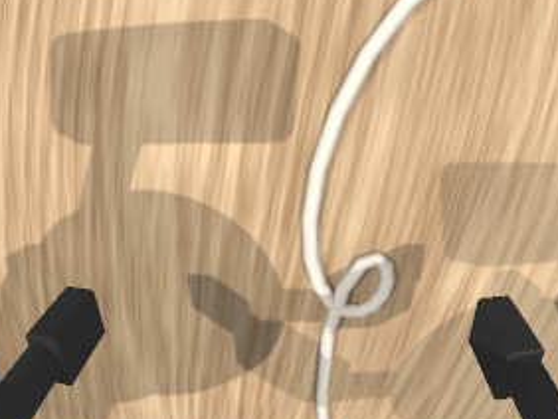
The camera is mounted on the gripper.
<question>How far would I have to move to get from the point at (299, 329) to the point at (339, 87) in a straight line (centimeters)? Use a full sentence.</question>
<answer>The straight-line distance between the point at (299, 329) and the point at (339, 87) is 8.4 cm.</answer>
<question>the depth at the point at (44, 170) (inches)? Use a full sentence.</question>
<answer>Relative to the camera, the point at (44, 170) sits at a depth of 5.1 in.</answer>
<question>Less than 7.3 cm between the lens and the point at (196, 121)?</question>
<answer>Nope</answer>
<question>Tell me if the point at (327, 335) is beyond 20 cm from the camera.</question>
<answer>Nope</answer>
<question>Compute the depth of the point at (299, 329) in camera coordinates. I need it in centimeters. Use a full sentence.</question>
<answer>Looking through the camera, the point at (299, 329) is about 14.8 cm away.</answer>
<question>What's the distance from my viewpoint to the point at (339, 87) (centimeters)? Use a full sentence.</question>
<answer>Looking through the camera, the point at (339, 87) is about 11.3 cm away.</answer>
